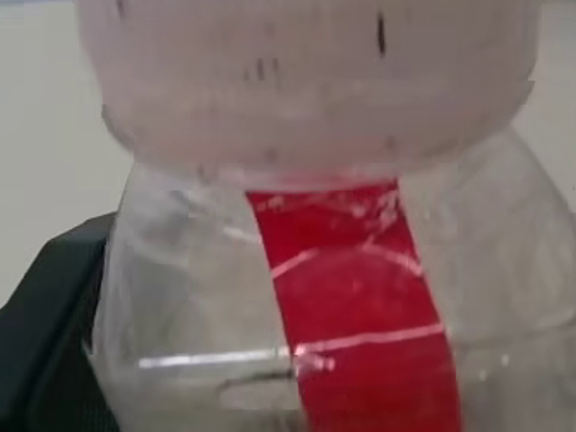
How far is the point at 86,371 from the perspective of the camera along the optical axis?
0.235ft

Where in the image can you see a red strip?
[362,354]

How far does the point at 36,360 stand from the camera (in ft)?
0.215

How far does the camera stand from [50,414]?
65 millimetres

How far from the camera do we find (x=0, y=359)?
66 millimetres

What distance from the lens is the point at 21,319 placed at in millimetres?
70
